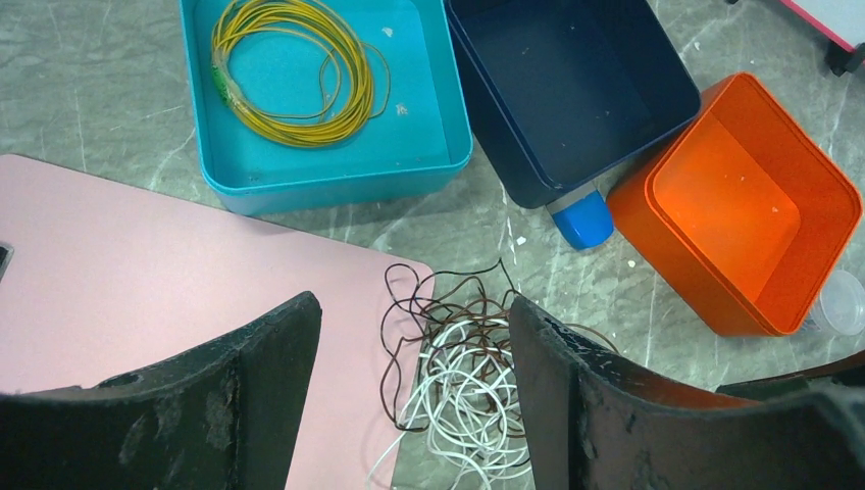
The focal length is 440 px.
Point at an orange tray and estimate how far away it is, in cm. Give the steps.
Pixel: (736, 213)
Opposite edges: (671, 285), (817, 147)
Size in pixels = sqrt((817 - 671)^2 + (285 - 147)^2) = 201 px
True size: about 19.7 cm
Distance from the camera = focal length * true size / size in pixels = 440 * 19.7 / 201 = 43.1 cm
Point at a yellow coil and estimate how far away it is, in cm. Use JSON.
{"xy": [335, 43], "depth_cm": 35.9}
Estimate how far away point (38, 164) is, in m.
0.295
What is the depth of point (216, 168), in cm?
32.2
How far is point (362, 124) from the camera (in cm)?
35.3
